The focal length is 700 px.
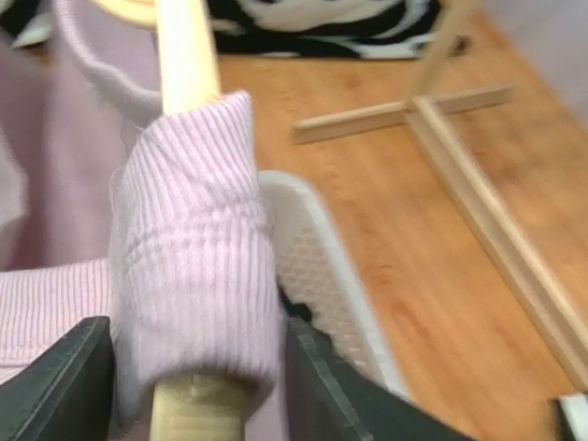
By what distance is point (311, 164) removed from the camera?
2.393 ft

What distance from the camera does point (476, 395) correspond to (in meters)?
0.622

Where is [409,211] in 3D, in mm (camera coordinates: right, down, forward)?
(113, -9, 724)

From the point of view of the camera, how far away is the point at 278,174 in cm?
57.1

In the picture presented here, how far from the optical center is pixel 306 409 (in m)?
0.104

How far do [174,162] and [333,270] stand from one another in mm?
403

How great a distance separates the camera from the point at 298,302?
0.549m

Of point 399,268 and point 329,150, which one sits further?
point 329,150

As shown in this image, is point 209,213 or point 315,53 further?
point 315,53

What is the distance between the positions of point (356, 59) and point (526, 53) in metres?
0.225

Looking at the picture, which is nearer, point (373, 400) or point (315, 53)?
point (373, 400)

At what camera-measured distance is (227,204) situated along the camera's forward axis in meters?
0.140

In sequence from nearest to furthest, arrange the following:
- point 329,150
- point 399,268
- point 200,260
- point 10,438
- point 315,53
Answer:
point 10,438 < point 200,260 < point 399,268 < point 329,150 < point 315,53

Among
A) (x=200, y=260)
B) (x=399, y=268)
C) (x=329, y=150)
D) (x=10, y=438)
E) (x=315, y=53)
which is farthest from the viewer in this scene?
(x=315, y=53)

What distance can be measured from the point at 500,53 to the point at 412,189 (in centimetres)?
27.2

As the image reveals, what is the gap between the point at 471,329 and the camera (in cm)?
66.0

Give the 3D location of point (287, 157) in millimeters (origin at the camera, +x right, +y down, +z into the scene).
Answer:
(-9, -64, 726)

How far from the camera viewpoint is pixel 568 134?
33.23 inches

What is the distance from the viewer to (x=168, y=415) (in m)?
0.122

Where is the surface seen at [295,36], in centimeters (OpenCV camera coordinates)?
(-0.2, -20.7, 79.9)

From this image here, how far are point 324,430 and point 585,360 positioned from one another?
614mm

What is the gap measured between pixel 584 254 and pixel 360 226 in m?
0.235
